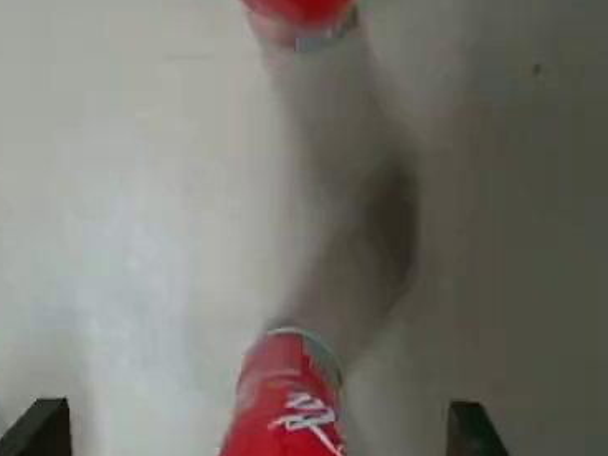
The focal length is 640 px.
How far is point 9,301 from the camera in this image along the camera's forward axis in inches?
13.75

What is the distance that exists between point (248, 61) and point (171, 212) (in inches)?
3.50

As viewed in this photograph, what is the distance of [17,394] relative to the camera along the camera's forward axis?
14.11 inches

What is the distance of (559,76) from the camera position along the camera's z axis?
0.328 m

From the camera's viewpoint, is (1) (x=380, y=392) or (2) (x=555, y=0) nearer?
(2) (x=555, y=0)

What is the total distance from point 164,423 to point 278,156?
0.534 feet

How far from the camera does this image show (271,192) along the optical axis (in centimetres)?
33.8

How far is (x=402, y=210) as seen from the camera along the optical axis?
34.0 cm

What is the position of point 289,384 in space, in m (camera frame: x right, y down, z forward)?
(-0.006, 0.068, 0.281)

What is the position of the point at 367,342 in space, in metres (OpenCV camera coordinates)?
(0.034, 0.062, 0.352)

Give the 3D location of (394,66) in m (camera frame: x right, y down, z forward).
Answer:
(0.046, -0.083, 0.327)

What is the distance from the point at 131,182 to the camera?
338 mm

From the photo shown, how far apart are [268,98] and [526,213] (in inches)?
5.85

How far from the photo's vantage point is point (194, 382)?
35.6cm

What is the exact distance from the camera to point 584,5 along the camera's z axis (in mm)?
322

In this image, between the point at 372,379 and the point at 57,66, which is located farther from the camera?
the point at 372,379

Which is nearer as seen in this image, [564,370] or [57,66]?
[57,66]

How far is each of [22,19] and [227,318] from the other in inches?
7.46

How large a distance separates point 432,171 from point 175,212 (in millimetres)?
137

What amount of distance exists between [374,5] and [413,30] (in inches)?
0.94

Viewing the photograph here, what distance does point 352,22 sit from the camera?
0.323 m
